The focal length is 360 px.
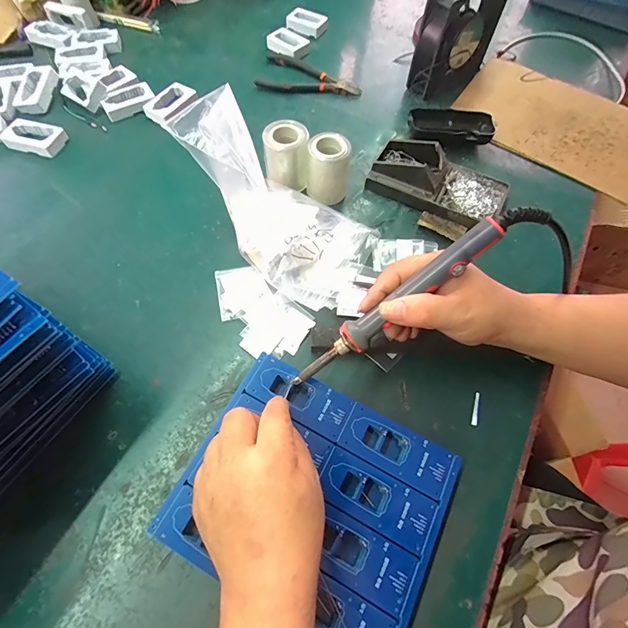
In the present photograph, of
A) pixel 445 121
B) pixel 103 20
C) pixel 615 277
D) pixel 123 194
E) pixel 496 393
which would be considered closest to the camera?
pixel 496 393

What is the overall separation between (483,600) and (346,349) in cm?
21.5

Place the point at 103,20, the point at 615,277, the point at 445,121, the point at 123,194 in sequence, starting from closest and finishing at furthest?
the point at 123,194, the point at 445,121, the point at 103,20, the point at 615,277

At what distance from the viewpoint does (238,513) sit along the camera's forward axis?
221 mm

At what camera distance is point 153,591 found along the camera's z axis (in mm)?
269

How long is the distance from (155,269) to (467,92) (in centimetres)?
50.0

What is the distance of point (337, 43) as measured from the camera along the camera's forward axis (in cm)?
59.9

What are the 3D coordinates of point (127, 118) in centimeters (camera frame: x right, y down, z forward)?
(-25.8, -27.1, 49.7)

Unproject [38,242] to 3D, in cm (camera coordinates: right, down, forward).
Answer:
(-30.7, -7.9, 40.1)

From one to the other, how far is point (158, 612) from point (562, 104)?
737 mm

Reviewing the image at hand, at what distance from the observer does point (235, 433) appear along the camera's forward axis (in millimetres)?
248

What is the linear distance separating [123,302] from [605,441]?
1.066m

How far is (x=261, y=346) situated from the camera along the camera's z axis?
352mm

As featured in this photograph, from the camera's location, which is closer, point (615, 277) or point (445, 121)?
point (445, 121)

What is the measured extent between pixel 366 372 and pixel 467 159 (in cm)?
33.1

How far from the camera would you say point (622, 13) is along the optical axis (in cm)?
63.7

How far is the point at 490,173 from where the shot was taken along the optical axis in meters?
0.473

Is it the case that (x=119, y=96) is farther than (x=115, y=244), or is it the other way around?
(x=119, y=96)

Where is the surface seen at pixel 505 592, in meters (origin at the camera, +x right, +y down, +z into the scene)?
(0.169, 0.246, 0.318)

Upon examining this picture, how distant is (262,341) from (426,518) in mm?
204

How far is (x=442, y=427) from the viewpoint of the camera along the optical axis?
0.326 m

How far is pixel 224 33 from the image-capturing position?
23.80 inches

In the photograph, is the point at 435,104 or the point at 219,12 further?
the point at 219,12
